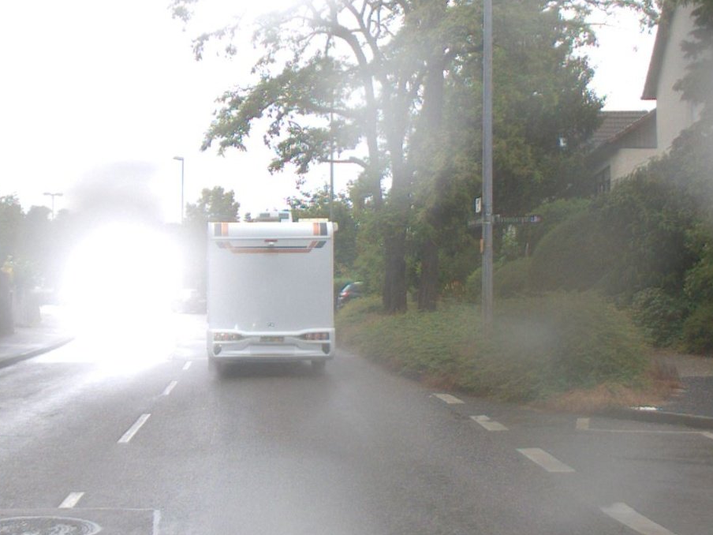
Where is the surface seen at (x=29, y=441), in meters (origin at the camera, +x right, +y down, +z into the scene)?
(-3.36, 1.71, 12.88)

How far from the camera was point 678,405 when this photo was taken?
16044 mm

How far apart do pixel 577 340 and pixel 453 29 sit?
10.2 meters

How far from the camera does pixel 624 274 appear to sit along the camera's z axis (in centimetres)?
2830

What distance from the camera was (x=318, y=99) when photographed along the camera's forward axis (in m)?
30.9

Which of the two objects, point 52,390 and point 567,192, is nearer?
point 52,390

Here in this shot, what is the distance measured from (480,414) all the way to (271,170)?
2397cm

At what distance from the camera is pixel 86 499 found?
920cm

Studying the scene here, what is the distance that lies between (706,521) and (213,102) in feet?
77.3

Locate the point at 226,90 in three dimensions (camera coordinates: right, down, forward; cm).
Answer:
(-312, -407, 3053)

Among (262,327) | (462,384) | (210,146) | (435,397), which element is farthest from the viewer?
(210,146)

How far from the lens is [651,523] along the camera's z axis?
348 inches

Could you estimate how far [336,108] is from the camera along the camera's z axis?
108 ft

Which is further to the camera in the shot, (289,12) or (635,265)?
(289,12)

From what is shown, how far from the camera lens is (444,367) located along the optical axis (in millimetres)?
19992

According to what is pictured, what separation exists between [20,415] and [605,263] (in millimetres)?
19491

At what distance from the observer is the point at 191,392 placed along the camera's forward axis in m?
18.7

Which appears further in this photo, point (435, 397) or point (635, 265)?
point (635, 265)

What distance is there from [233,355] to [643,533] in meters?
13.8

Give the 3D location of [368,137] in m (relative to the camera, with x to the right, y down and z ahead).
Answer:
(0.30, -3.19, 33.00)

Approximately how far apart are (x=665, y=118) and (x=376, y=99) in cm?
974

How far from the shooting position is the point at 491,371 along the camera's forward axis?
18381 millimetres

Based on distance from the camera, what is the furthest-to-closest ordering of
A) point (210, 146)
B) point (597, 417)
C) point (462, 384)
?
point (210, 146)
point (462, 384)
point (597, 417)
